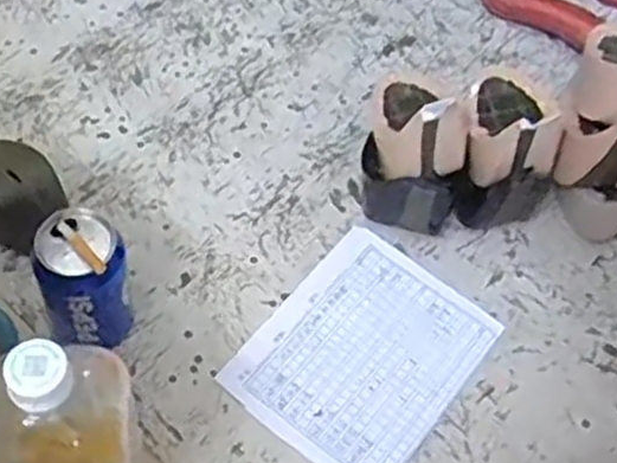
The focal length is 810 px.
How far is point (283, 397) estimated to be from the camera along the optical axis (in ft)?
2.005

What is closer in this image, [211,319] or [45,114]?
[211,319]

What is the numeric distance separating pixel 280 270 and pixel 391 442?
16.7 cm

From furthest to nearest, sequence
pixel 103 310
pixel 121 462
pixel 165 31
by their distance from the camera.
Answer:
pixel 165 31, pixel 103 310, pixel 121 462

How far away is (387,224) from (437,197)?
0.069 meters

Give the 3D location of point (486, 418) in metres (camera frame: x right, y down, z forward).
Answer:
(0.134, 0.143, 0.627)

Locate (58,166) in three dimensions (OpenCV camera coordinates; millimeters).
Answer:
(-222, -58, 707)

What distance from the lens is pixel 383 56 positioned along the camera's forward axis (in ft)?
2.723

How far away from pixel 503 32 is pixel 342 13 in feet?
0.532

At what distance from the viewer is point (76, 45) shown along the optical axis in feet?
2.598

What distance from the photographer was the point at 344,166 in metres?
0.744

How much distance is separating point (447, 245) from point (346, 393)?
16.7 cm

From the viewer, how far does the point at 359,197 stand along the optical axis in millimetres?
731

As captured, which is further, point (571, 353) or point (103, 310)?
point (571, 353)

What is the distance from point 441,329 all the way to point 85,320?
0.282 metres

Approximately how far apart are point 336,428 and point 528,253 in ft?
0.776

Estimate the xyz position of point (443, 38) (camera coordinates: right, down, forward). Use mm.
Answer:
(134, -193, 848)

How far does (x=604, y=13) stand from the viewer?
0.886m

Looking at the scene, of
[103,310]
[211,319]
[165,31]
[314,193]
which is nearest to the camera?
[103,310]

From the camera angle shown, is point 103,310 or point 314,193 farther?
point 314,193

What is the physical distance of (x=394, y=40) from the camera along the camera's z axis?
841 mm

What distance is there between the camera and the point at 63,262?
1.733 feet

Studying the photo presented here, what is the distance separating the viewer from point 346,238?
0.694 metres
